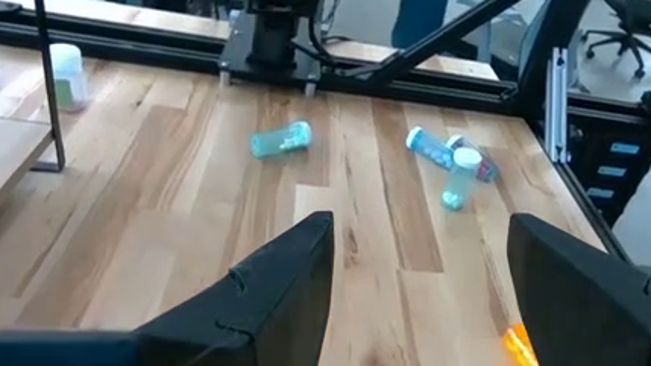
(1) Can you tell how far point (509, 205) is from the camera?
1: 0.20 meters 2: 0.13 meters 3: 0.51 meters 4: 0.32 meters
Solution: 3
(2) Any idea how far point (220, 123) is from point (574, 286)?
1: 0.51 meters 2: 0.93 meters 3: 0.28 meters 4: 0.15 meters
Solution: 1
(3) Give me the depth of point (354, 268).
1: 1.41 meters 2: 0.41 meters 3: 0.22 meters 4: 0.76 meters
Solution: 2
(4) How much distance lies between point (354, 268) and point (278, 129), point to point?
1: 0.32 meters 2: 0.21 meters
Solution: 2
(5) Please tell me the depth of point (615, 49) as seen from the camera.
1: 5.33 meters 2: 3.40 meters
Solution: 2
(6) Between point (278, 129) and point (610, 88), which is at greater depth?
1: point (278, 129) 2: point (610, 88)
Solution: 2
